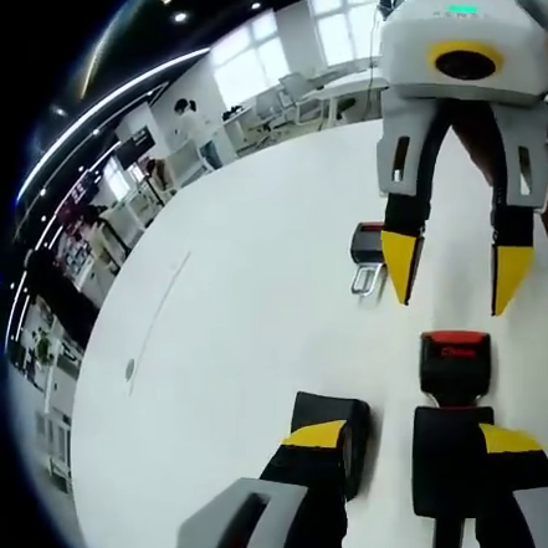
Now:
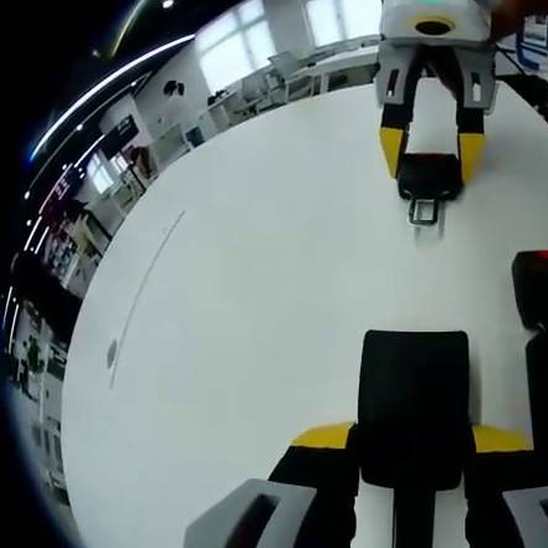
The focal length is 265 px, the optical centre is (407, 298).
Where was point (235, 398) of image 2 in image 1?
[226, 418]
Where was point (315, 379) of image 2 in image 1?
[278, 412]
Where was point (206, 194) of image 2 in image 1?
[210, 238]
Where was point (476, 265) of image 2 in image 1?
[402, 333]
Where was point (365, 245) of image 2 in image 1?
[322, 311]
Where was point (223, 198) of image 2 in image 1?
[222, 246]
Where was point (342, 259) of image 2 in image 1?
[304, 321]
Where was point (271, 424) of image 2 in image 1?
[248, 439]
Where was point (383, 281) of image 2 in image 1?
[330, 343]
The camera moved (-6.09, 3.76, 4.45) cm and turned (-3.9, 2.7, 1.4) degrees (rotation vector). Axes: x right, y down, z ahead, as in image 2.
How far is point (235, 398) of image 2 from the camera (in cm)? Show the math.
Same point in image 1: (226, 418)
Lens distortion: too large to triangulate
Estimated depth ≈ 14.3 cm
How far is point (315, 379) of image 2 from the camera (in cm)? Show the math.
Same point in image 1: (278, 412)
Lens distortion: too large to triangulate
Estimated depth ≈ 14.7 cm
